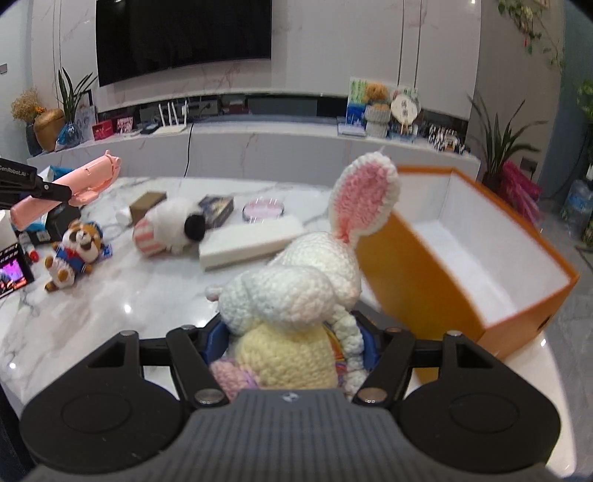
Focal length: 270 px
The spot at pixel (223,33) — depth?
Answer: ~43.2 in
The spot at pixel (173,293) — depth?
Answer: ~13.0 in
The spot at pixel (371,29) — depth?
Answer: ~42.8 in
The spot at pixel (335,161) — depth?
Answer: ~54.1 in
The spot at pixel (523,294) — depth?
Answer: ~11.2 in
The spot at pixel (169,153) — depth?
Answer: ~50.6 in
